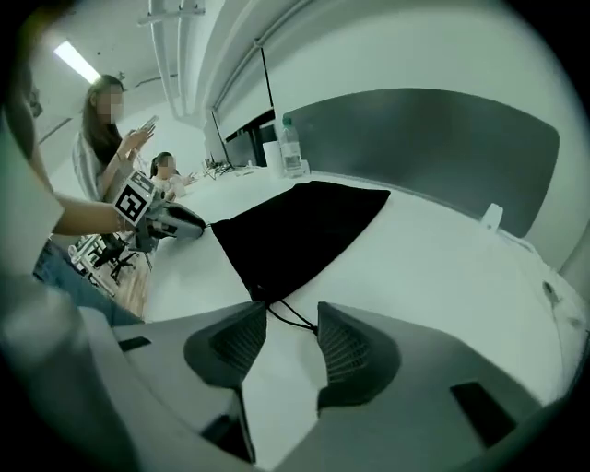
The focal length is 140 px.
1. Which sits closer to the camera, the bag or the point at (270, 123), in this frame?
bag
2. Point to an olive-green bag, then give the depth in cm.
not found
